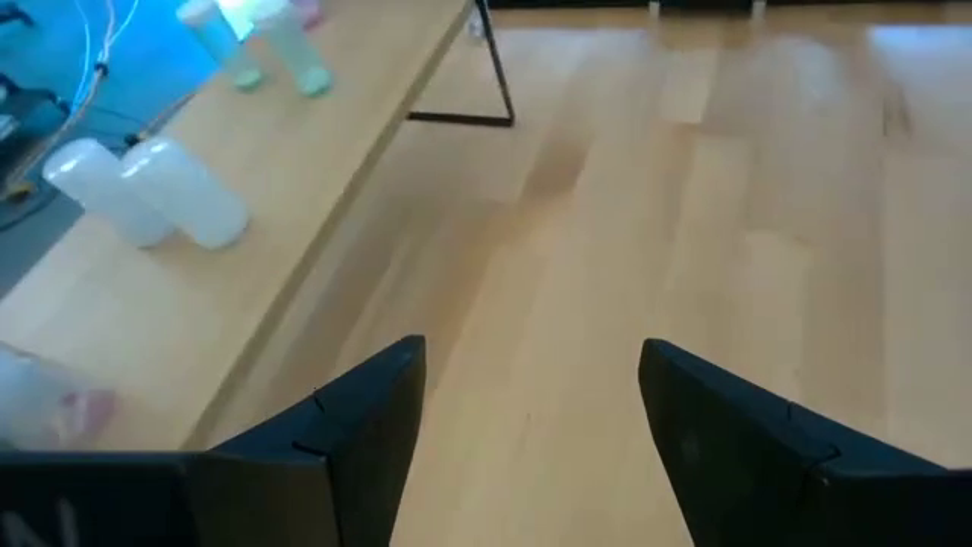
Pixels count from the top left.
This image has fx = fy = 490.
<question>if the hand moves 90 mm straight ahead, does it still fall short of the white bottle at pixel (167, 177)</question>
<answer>yes</answer>
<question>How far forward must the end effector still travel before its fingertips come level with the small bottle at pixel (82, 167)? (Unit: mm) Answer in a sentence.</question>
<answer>Projected onto the approach axis, the distance from the fingertips to the small bottle at pixel (82, 167) comes to 167 mm.</answer>
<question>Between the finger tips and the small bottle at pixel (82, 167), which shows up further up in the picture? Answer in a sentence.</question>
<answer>The small bottle at pixel (82, 167) is further up in the picture.</answer>
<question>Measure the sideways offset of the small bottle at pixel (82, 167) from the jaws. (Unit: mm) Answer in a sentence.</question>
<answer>Taken left-right from the claw, the small bottle at pixel (82, 167) is located 229 mm left.</answer>
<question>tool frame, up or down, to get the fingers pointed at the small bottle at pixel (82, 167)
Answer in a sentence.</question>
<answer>In the gripper's own frame, the vertical direction toward the small bottle at pixel (82, 167) is up.</answer>
